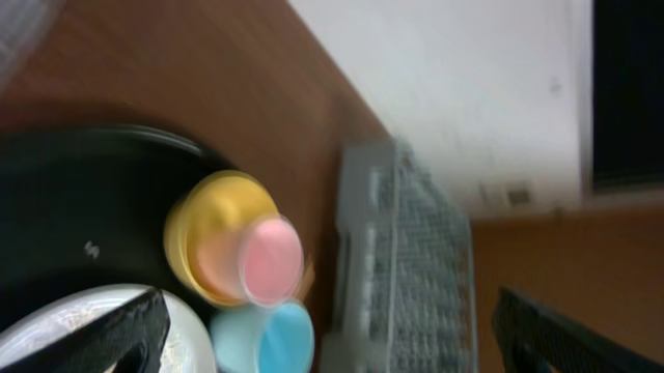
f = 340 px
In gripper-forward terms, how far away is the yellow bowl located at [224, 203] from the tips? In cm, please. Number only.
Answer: 22.7
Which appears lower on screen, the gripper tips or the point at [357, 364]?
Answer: the point at [357, 364]
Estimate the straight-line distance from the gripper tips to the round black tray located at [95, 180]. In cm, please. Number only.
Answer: 25.8
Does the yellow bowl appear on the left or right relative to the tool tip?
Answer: left
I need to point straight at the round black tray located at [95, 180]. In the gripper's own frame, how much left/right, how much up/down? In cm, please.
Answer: left by 18.9 and down by 4.1
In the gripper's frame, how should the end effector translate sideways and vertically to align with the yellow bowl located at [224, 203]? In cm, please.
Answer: left by 10.9 and down by 9.2
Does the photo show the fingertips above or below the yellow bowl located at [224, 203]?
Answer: below
